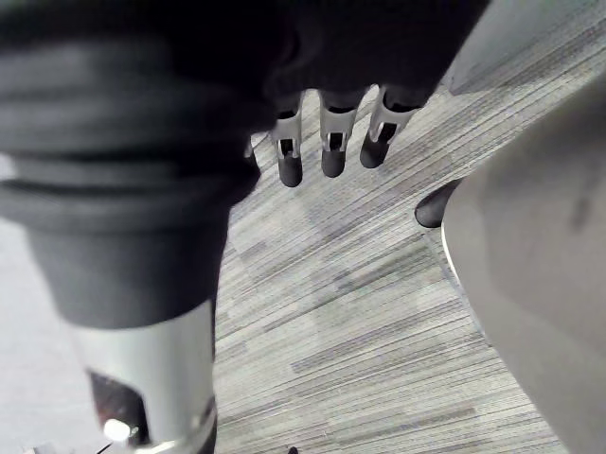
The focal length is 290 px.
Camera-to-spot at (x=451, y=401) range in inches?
24 inches
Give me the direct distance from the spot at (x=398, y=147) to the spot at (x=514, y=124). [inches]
8 inches
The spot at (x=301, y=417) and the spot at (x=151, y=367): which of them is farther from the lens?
the spot at (x=301, y=417)
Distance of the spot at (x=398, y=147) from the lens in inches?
23 inches
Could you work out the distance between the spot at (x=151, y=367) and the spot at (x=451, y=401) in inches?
29 inches
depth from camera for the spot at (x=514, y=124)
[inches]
20 inches
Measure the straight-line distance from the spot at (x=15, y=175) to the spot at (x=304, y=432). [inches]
36 inches
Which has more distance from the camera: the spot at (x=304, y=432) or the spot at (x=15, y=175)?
the spot at (x=304, y=432)
